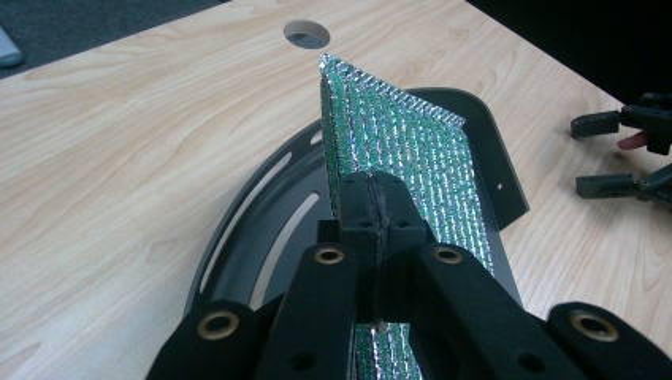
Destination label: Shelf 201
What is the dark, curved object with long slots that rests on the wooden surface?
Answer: A dark slotted tray
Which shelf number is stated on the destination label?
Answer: The destination label states shelf number 201.
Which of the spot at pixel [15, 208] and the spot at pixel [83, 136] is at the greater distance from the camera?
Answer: the spot at pixel [83, 136]
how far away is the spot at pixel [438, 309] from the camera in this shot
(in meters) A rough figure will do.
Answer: 0.06 metres
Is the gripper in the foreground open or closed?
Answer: The gripper in the foreground is closed.
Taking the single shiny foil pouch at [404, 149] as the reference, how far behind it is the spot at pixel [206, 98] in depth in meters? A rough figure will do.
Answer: 0.13 metres
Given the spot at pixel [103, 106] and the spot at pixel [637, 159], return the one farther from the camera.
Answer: the spot at pixel [637, 159]
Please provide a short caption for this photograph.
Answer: Robotic gripper at work over a wooden table
